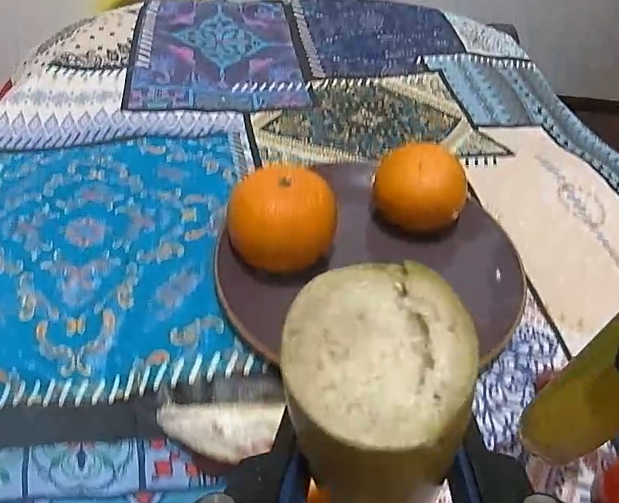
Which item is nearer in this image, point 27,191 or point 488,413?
point 488,413

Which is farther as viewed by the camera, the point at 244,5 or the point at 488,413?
the point at 244,5

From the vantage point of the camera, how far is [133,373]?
0.807ft

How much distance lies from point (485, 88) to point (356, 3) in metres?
0.229

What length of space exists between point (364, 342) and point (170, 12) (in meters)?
0.605

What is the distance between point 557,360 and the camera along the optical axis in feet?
0.879

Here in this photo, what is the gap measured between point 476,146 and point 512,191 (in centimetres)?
7.5

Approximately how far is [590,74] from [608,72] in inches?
4.92

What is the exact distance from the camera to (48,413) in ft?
0.733

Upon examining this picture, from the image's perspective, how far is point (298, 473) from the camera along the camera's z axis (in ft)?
0.300

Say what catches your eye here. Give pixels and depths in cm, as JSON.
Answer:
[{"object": "brown plate", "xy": [481, 278], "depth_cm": 29.8}, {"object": "patchwork cloth", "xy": [72, 231], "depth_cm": 30.8}]

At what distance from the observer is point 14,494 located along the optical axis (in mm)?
186

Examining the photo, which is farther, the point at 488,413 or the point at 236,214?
the point at 236,214

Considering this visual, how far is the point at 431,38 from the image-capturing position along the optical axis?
580mm

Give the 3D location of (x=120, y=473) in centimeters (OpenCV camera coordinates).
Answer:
(-9.9, 10.7, 20.6)

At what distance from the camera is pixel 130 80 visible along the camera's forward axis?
45.4cm

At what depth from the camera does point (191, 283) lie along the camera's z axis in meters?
0.282

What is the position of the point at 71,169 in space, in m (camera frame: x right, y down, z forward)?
(-0.201, -0.072, 0.360)
